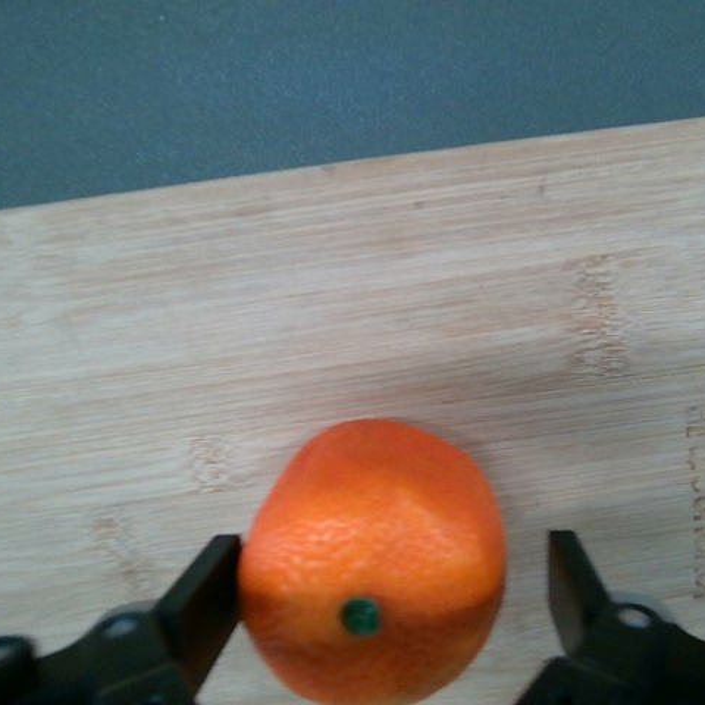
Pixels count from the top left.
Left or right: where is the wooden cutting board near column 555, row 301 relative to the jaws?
right
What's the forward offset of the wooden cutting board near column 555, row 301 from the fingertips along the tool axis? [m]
0.013
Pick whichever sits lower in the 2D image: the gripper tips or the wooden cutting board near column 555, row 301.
The gripper tips.
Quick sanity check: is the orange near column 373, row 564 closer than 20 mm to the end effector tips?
Nope.
